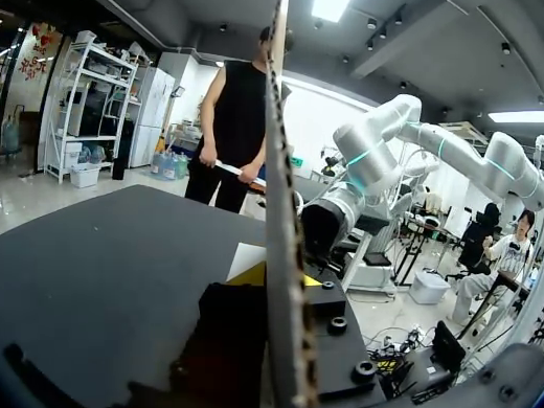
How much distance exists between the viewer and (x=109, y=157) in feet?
9.302

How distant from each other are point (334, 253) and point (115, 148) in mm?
3480

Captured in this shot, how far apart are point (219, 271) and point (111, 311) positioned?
0.727ft

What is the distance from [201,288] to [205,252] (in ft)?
0.394

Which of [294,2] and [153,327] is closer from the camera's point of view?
[153,327]

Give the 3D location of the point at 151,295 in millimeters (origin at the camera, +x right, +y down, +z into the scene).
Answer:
(-180, 141, 276)

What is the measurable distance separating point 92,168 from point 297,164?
3.835m

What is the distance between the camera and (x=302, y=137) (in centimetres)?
460.9

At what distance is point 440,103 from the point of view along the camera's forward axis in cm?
374.2

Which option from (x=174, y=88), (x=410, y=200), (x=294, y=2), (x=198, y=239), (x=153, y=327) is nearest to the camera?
(x=153, y=327)

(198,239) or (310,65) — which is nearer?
(198,239)

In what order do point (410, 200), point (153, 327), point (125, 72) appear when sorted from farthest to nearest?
point (125, 72), point (410, 200), point (153, 327)

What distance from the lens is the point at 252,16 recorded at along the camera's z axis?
2.934 metres

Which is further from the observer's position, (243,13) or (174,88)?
(174,88)

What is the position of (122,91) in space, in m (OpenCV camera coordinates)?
(-2.454, -1.763, 2.645)

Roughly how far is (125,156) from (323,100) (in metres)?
4.226

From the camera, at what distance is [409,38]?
1821 millimetres

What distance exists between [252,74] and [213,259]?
0.926m

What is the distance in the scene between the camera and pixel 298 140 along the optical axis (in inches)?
182.01

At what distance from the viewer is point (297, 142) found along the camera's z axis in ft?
15.196

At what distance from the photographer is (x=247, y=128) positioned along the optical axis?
103.7 cm

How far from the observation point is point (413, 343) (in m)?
1.110

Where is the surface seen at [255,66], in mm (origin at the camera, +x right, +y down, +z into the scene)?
(-84, -692, 959)
